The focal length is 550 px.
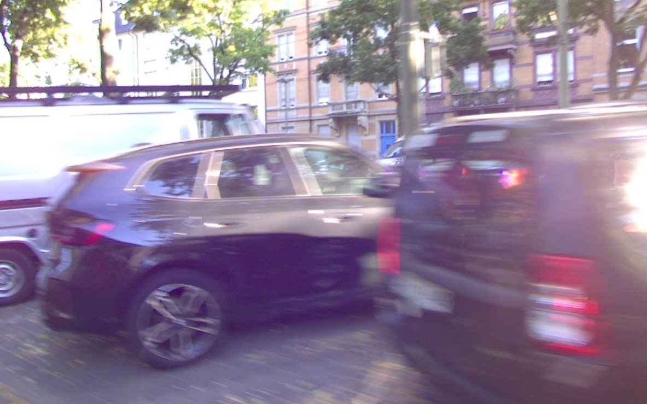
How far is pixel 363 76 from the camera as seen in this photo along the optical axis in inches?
852

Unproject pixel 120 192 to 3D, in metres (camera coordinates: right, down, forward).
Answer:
(-1.42, -0.06, 3.75)

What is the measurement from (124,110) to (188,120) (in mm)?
728

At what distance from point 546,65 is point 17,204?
105 ft

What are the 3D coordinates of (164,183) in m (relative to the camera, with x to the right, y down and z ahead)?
(-1.20, -0.13, 4.08)

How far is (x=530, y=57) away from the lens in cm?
3233

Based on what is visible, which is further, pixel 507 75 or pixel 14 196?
pixel 507 75

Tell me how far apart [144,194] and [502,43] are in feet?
108

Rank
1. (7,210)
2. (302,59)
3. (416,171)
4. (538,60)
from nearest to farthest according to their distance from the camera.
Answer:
(416,171) < (7,210) < (538,60) < (302,59)

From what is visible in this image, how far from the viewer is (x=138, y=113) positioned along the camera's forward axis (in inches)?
239

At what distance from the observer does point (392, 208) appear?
322cm

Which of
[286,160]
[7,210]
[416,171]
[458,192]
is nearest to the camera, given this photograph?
[458,192]

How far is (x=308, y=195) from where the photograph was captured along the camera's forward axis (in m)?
4.34

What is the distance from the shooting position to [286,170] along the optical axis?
4244 mm

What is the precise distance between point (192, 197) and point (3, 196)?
111 inches

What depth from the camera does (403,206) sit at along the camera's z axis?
3210 millimetres

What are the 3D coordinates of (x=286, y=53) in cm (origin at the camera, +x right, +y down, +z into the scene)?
(-298, -1158, 4289)

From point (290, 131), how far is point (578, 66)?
3076 centimetres

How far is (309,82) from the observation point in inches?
1647

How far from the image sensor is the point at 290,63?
1680 inches

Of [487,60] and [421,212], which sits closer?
[421,212]

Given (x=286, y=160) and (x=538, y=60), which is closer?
(x=286, y=160)

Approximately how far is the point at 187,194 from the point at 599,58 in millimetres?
31868
